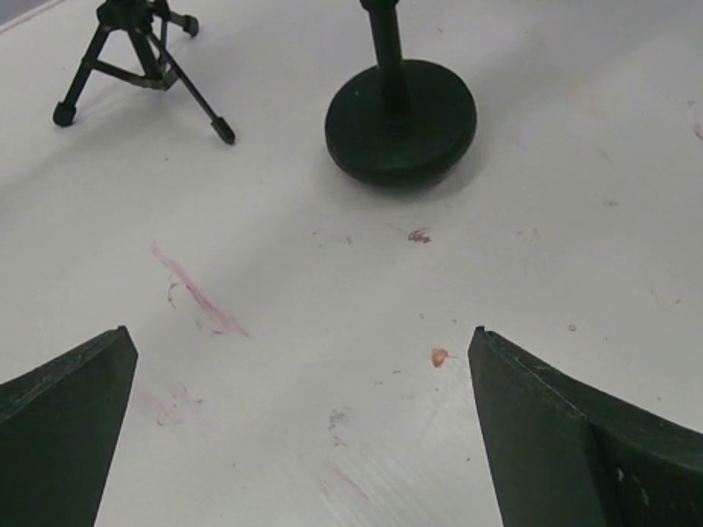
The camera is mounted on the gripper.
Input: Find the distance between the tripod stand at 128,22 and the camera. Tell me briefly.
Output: 44.8 cm or so.
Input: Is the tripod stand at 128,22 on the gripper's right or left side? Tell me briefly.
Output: Left, no doubt.
